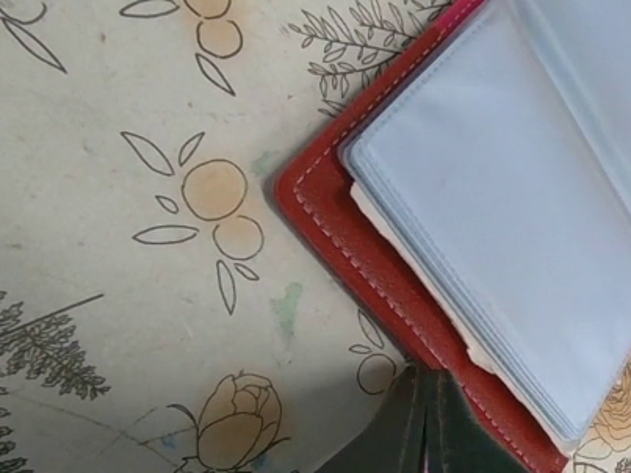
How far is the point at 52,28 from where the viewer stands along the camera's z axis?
0.403 ft

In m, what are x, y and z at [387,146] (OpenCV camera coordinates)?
(0.015, -0.018, 0.140)

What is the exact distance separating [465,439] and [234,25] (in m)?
0.090

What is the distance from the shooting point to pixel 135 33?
0.423ft

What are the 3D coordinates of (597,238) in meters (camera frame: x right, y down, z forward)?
(0.073, 0.000, 0.166)

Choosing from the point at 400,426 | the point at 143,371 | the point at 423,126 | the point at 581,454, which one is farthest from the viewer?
the point at 581,454

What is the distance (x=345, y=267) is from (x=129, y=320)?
43 mm

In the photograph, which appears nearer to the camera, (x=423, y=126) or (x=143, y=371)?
(x=143, y=371)

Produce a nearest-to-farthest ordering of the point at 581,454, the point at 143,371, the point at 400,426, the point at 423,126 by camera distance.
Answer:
1. the point at 400,426
2. the point at 143,371
3. the point at 423,126
4. the point at 581,454

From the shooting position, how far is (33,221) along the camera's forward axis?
11.8 cm

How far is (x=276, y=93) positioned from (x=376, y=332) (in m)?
0.054

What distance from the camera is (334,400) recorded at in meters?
0.139

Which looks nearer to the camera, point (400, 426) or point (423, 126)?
point (400, 426)

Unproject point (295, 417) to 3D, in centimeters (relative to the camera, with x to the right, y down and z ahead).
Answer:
(-0.4, 3.6, 13.5)

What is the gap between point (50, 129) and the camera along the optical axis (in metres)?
0.121

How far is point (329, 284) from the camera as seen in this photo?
0.142m

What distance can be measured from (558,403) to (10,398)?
11.6 centimetres

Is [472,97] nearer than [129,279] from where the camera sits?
No

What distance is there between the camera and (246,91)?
0.138 metres

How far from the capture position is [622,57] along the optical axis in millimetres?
183

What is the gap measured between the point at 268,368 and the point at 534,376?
64 millimetres

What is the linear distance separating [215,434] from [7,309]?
1.59 inches

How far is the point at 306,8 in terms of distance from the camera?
0.146 m
